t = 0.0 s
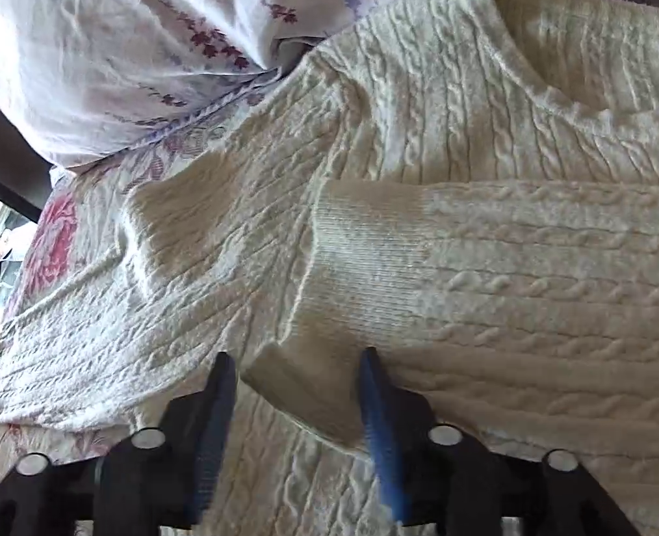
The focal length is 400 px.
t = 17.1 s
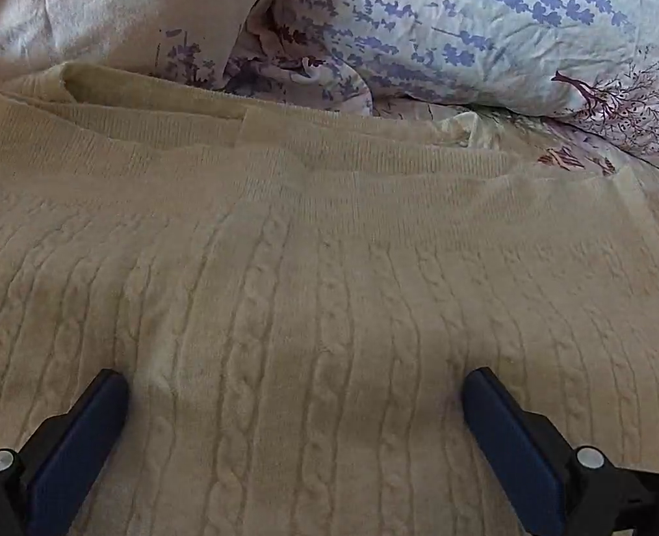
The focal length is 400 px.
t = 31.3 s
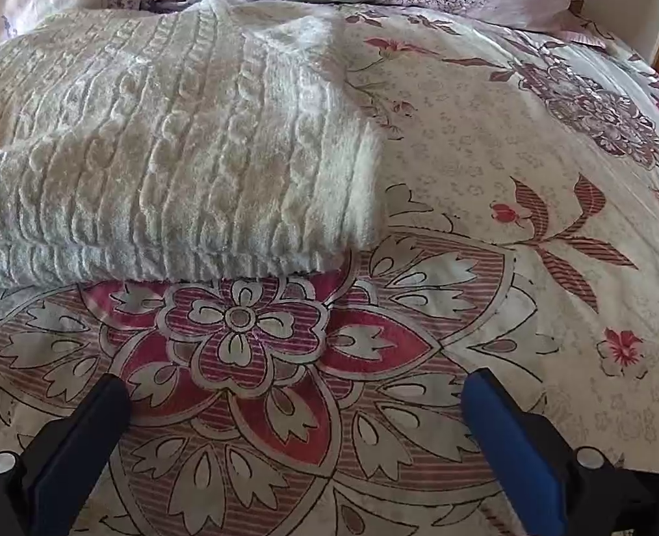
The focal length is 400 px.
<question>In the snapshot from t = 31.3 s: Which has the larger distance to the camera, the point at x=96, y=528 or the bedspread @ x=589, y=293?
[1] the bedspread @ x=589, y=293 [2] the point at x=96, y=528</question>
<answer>1</answer>
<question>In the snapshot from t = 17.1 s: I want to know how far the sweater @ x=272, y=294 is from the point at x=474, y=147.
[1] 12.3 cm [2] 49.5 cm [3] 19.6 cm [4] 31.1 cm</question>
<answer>1</answer>
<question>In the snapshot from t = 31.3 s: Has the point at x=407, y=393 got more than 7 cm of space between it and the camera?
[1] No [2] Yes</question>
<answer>2</answer>
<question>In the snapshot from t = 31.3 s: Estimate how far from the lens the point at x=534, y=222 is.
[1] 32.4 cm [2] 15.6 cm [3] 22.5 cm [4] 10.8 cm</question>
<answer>2</answer>
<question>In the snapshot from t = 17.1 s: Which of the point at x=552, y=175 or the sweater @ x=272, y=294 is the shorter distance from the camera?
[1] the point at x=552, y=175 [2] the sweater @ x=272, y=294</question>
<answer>2</answer>
